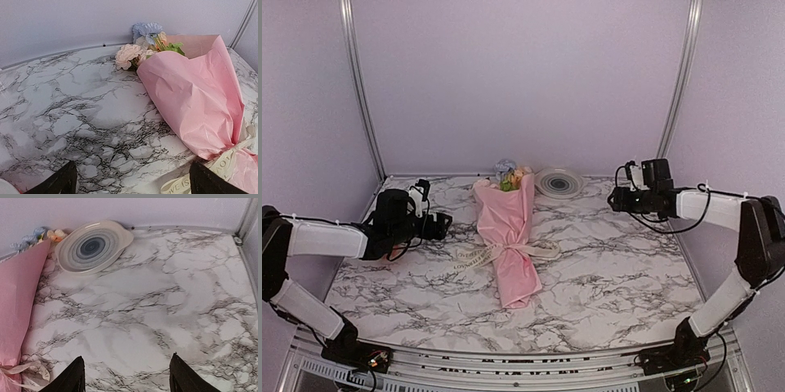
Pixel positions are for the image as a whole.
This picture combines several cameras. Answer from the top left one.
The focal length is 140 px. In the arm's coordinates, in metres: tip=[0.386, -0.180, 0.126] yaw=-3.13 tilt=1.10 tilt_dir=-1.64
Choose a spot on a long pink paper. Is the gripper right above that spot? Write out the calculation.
Long pink paper: at (193, 105)
Spot straight below the gripper: (122, 181)
Gap right in the image ≈ 0.100 m
Gap up in the image ≈ 0.095 m
Image right, in the arm's axes = (cos(yaw), sin(yaw)) = (cos(-3.13), sin(-3.13)) = (-1.000, -0.012)
Image up, in the arm's axes = (-sin(yaw), cos(yaw)) = (0.012, -1.000)
Move = gap right × image right + gap up × image up = 0.100 × (-1.000, -0.012) + 0.095 × (0.012, -1.000) = (-0.099, -0.096) m
New position = tip + move = (0.386, -0.180) + (-0.099, -0.096) = (0.287, -0.276) m
Distance to move = √((-0.099)² + (-0.096)²) = 0.138 m
Lined up (within 0.02 m)? 0.138 ≥ 0.02, so no
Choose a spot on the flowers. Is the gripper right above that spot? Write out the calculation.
Flowers: at (139, 48)
Spot straight below the gripper: (122, 181)
Gap right in the image ≈ 0.029 m
Gap up in the image ≈ 0.275 m
Image right, in the arm's axes = (cos(yaw), sin(yaw)) = (cos(-3.13), sin(-3.13)) = (-1.000, -0.012)
Image up, in the arm's axes = (-sin(yaw), cos(yaw)) = (0.012, -1.000)
Move = gap right × image right + gap up × image up = 0.029 × (-1.000, -0.012) + 0.275 × (0.012, -1.000) = (-0.026, -0.275) m
New position = tip + move = (0.386, -0.180) + (-0.026, -0.275) = (0.360, -0.455) m
Distance to move = √((-0.026)² + (-0.275)²) = 0.276 m
Lined up (within 0.02 m)? 0.276 ≥ 0.02, so no
